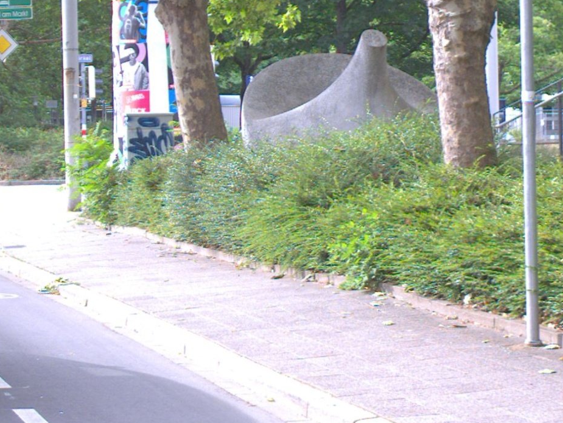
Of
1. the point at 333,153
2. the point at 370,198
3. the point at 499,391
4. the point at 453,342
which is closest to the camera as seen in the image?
the point at 499,391

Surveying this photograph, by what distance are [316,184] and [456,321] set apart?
181 inches

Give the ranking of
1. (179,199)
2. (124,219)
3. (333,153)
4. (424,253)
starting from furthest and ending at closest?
(124,219) → (179,199) → (333,153) → (424,253)

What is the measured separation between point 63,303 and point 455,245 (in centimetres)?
488

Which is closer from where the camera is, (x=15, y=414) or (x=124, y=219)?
(x=15, y=414)

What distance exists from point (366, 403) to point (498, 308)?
368 centimetres

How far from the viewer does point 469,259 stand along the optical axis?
14.9 meters

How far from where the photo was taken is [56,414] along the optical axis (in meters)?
11.5

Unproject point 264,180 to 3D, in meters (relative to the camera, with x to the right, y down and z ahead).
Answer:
(-0.17, -0.31, 21.03)

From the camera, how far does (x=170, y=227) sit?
25.9 metres

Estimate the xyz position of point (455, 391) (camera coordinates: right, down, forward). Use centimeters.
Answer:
(96, 98, 1160)

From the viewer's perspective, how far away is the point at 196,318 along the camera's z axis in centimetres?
1614

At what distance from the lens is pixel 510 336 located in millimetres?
13958

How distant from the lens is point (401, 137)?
1992 centimetres

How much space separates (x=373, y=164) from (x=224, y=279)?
180 cm

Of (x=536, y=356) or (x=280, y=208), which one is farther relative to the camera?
(x=280, y=208)

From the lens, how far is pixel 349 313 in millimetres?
15752

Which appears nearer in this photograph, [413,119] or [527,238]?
[527,238]

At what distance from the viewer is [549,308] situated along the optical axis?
1321 cm

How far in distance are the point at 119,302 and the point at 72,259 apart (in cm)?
602

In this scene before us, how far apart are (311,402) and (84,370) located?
242 cm

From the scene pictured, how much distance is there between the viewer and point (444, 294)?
15768 mm

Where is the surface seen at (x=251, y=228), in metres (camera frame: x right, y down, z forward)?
(-0.30, 0.17, 20.83)
